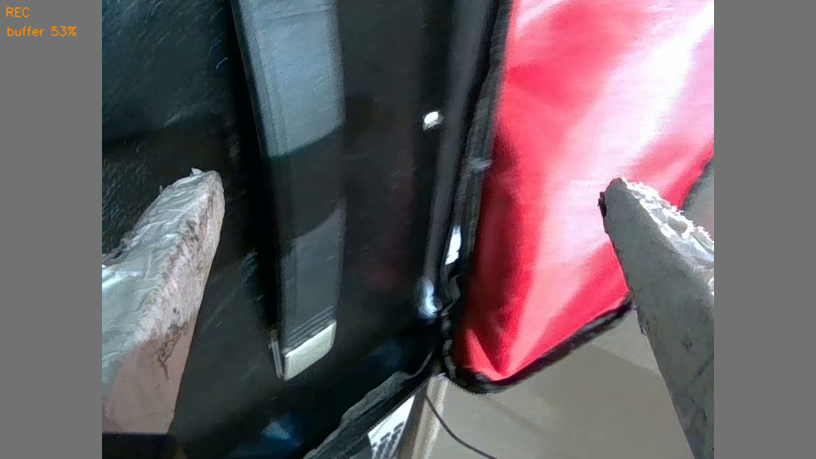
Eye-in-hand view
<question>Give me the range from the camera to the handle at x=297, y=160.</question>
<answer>around 16.1 centimetres</answer>
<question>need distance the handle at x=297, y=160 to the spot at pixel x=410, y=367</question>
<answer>around 16.6 centimetres</answer>
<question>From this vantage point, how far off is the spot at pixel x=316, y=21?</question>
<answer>around 14.0 centimetres</answer>
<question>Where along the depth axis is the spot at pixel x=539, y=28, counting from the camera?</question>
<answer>around 19.1 centimetres</answer>
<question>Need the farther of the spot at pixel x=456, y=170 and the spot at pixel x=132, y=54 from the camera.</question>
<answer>the spot at pixel x=456, y=170</answer>
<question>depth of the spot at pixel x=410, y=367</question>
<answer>around 28.7 centimetres</answer>
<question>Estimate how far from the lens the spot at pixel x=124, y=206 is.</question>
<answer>around 13.1 centimetres</answer>
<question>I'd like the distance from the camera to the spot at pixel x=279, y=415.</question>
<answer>around 23.3 centimetres</answer>
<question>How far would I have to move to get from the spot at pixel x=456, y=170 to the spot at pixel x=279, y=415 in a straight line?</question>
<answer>around 14.0 centimetres</answer>
